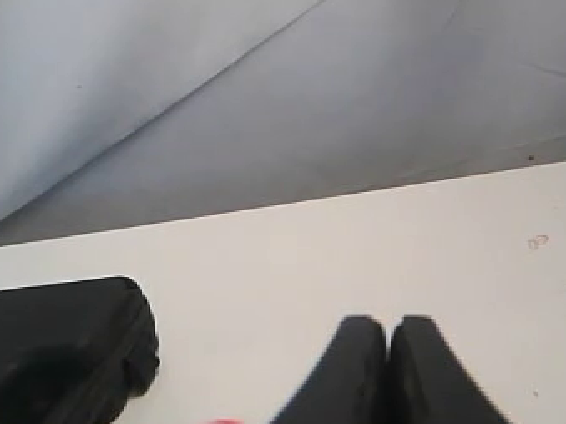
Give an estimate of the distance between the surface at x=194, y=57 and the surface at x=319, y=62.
Approximately 143 mm.
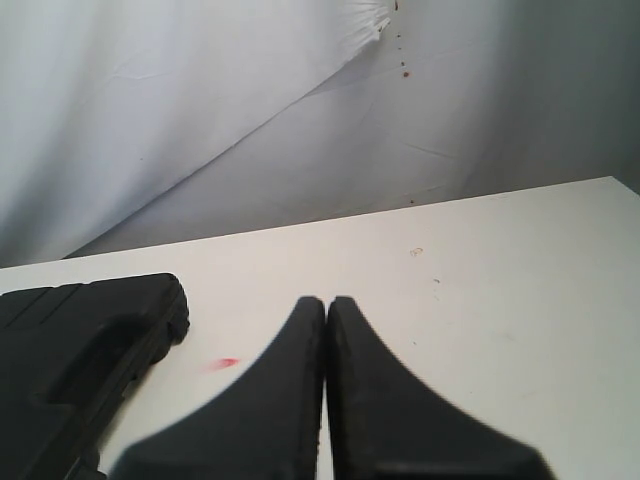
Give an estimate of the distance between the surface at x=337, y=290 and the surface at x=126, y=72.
Approximately 615 mm.
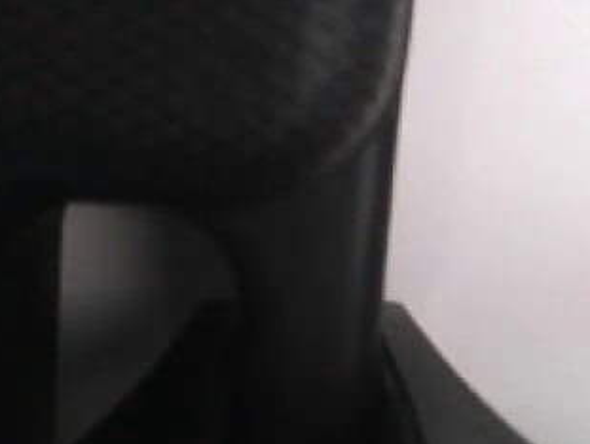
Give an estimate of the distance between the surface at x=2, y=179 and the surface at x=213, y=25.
Approximately 20 mm.
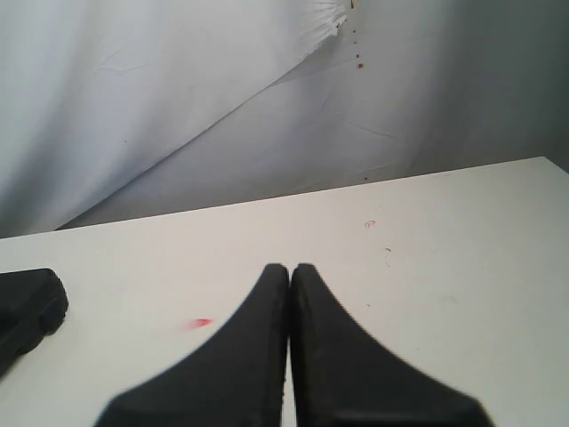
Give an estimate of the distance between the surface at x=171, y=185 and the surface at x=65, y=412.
Approximately 663 mm.
